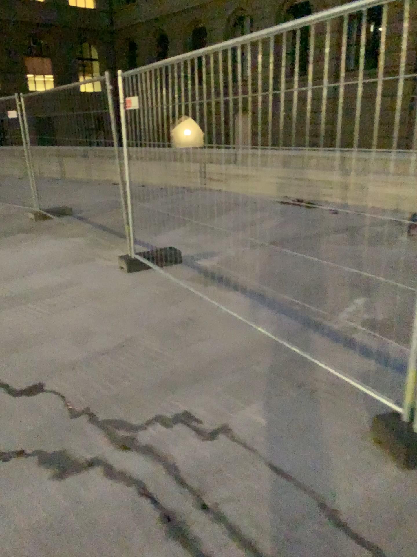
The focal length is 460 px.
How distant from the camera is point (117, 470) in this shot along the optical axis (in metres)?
2.09

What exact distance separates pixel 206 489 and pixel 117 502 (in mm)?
375

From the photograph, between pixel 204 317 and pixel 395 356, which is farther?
pixel 204 317

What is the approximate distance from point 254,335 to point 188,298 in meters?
0.90

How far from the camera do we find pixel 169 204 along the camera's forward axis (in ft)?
13.1

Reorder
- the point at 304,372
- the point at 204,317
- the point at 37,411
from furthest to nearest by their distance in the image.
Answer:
1. the point at 204,317
2. the point at 304,372
3. the point at 37,411

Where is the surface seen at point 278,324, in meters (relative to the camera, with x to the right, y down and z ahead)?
(0.54, 0.39, 3.47)

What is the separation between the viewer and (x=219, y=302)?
3.94 meters

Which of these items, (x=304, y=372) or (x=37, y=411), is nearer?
(x=37, y=411)

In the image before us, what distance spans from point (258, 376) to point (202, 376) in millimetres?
350

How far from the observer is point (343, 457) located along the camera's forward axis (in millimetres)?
2105

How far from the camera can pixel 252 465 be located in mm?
2080

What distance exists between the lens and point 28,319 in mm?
3760

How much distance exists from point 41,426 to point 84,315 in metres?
1.46

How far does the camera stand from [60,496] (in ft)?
6.39

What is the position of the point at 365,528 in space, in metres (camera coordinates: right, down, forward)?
(0.60, 0.97, 1.73)

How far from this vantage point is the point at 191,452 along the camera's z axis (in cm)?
219

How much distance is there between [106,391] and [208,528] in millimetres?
1180

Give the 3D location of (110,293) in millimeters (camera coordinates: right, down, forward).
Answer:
(-899, 198, 4242)

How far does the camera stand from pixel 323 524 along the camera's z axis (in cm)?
176

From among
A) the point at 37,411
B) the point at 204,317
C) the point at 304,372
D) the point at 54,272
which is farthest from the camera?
the point at 54,272

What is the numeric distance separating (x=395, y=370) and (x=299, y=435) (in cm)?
85
